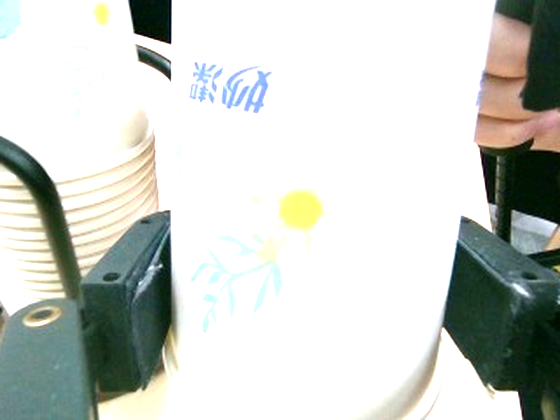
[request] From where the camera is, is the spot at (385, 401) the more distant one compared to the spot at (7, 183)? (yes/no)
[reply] No.
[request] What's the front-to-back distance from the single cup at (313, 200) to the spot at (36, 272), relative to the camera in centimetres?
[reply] 8.2 cm.
